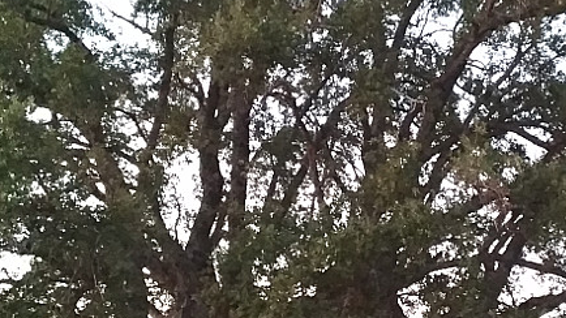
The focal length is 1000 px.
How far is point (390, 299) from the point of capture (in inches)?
468

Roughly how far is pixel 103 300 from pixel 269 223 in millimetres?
2032

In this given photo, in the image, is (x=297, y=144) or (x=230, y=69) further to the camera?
(x=297, y=144)

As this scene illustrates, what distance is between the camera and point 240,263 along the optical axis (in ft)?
38.3

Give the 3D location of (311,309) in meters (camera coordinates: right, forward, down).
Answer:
(0.32, 11.25, 1.69)

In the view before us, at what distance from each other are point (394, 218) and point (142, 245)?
123 inches

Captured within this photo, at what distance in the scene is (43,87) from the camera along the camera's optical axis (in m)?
12.1

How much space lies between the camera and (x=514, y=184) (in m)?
11.4

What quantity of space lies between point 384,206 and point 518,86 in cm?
412

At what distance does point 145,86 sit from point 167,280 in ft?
8.95

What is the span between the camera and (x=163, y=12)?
43.0 ft

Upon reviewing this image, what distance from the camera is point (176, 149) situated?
1391cm

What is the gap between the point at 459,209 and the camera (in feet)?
39.8

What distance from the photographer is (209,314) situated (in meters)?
12.7

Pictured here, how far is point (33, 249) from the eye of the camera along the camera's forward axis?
11.2 meters

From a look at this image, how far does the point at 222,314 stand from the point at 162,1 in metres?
3.99

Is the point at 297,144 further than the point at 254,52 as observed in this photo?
Yes

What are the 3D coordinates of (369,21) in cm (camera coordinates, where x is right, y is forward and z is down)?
(110, 1273, -175)

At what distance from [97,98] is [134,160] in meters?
1.09

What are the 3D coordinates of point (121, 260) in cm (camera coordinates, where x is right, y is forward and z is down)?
(-176, 1140, 112)

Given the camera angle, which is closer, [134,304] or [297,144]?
[134,304]
